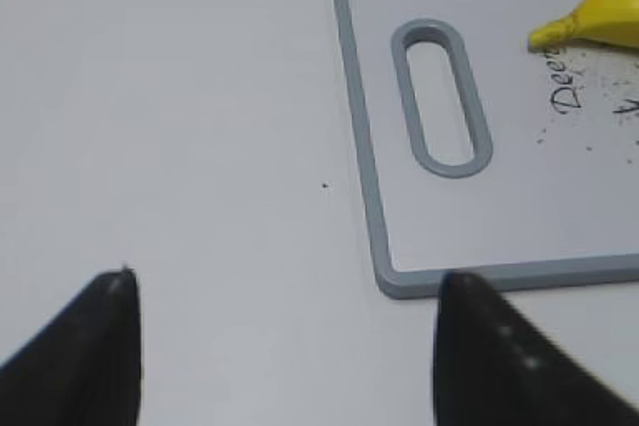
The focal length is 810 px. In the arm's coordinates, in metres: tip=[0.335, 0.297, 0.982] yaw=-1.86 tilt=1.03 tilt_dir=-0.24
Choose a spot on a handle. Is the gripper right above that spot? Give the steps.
Handle: at (430, 32)
Spot straight below the gripper: below the picture
Offset right in the picture ≈ 0.070 m
Offset up in the picture ≈ 0.282 m
Picture right, in the arm's axes = (cos(yaw), sin(yaw)) = (cos(-1.86), sin(-1.86)) = (-0.285, -0.958)
Picture up, in the arm's axes = (-sin(yaw), cos(yaw)) = (0.958, -0.285)
Move = offset right * picture right + offset up * picture up = 0.070 * (-0.285, -0.958) + 0.282 * (0.958, -0.285) = (0.250, -0.147) m
Goal = tip + move = (0.335, 0.297) + (0.250, -0.147) = (0.585, 0.150) m
Length of the move = sqrt(0.250^2 + (-0.147)^2) = 0.290 m
Lined up (within 0.02 m)? 0.290 >= 0.02, so no
